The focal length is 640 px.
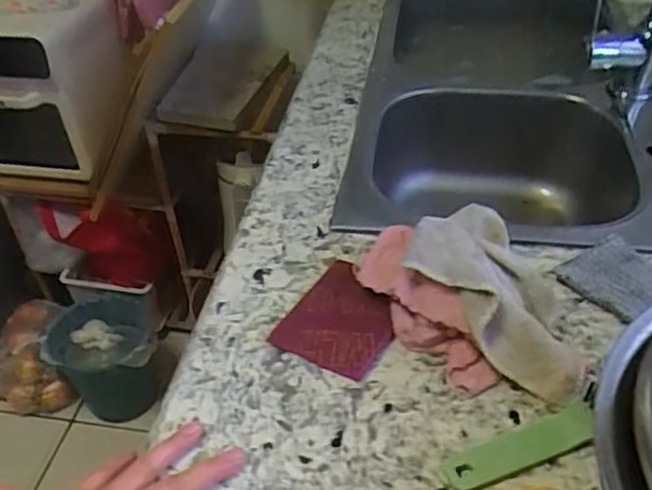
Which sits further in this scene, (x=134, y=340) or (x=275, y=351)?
(x=134, y=340)

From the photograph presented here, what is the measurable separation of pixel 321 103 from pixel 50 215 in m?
0.834

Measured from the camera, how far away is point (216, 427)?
1.520ft

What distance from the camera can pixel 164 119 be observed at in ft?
3.880

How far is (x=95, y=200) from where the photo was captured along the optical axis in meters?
1.328

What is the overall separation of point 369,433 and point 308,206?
0.881ft

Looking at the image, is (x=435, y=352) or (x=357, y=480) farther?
(x=435, y=352)

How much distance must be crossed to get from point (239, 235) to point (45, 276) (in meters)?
1.085

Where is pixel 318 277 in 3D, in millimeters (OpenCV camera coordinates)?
(-7, 30, 575)

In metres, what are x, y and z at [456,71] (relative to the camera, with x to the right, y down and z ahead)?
(0.195, -0.260, 0.962)

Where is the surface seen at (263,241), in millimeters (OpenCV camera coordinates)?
(-60, -3, 617)

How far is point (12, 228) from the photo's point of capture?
146.7 centimetres

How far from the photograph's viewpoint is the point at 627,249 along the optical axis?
0.574 m

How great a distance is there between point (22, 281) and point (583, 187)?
128.3 cm

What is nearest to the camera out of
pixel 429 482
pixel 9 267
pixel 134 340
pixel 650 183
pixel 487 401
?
pixel 429 482

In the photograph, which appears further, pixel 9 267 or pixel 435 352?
pixel 9 267

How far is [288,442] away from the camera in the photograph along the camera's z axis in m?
0.451

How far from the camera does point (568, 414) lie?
449 millimetres

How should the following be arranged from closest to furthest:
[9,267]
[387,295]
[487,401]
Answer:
[487,401] → [387,295] → [9,267]

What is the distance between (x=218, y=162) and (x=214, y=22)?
30.7 centimetres

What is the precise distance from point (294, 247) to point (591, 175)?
1.460ft

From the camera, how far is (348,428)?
0.458 m

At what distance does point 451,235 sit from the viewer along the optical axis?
0.502 meters
